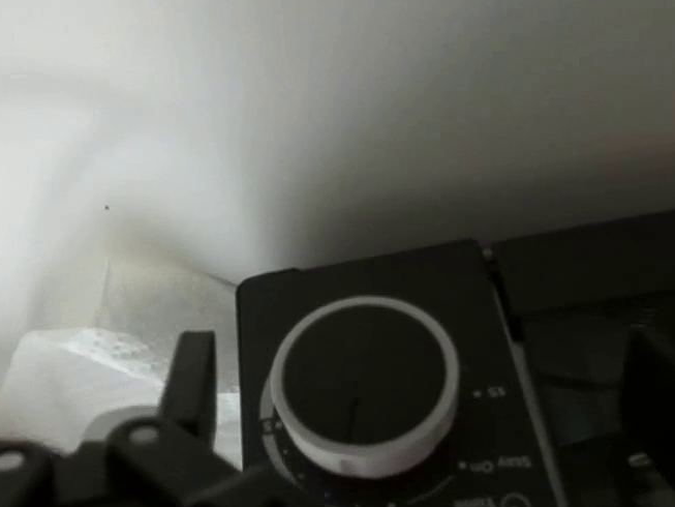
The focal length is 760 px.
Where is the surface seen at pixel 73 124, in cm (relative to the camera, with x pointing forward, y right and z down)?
(20.2, -7.2, -3.5)

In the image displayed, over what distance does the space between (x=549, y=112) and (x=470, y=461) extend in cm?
9.9

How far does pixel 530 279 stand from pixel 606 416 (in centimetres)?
3.9

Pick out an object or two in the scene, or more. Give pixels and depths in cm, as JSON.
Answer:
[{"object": "timer knob", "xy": [365, 379], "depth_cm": 17.5}]

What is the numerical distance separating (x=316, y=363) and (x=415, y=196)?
72 millimetres

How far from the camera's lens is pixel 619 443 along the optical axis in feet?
0.597

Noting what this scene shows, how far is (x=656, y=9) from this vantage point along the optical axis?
19.6 cm

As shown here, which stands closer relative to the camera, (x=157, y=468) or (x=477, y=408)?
(x=157, y=468)

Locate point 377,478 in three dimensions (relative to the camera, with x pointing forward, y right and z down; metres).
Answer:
(0.170, 0.009, 0.051)

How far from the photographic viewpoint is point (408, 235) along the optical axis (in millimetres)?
240

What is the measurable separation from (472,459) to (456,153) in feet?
0.291

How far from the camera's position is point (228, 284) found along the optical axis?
24.9 cm

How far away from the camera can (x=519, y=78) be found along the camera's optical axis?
0.205 meters

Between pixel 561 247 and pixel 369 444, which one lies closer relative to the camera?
pixel 369 444

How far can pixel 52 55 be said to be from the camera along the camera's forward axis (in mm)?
187

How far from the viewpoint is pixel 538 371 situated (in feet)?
0.631

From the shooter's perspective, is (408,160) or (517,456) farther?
(408,160)

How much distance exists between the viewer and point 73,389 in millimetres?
262
